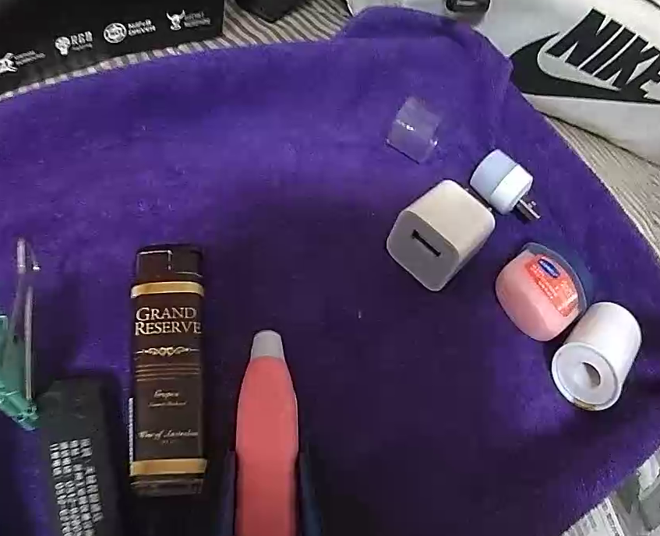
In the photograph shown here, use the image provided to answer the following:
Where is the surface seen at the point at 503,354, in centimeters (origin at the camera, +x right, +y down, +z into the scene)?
(6.6, 3.1, 17.0)

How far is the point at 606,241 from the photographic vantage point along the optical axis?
0.641 ft

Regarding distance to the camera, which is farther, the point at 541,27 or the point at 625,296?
the point at 541,27

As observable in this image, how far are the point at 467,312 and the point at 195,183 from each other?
11.6 centimetres

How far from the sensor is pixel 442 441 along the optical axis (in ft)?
0.48

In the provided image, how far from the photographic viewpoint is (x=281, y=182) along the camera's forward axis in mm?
192

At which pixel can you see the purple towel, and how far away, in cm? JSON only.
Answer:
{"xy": [273, 174], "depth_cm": 19.3}

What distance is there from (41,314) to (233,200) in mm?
83

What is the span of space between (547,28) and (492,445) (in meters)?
0.22

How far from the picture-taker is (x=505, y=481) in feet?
0.47

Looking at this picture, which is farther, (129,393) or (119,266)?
(119,266)

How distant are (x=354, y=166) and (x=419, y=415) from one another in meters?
0.11

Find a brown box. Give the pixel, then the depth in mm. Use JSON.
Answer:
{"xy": [168, 369], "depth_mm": 128}

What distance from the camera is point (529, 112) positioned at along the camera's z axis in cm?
22.2

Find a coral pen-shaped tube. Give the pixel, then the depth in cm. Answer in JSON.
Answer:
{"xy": [266, 424], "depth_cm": 11.8}

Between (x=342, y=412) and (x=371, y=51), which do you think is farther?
(x=371, y=51)

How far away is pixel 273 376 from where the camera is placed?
12.8 centimetres

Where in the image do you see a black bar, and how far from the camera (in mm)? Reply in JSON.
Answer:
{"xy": [79, 478], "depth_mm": 103}

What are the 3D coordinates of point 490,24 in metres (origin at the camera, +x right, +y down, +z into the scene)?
(0.091, -0.137, 0.231)

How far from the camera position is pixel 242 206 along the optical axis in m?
0.18

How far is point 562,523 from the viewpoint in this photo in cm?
10.6
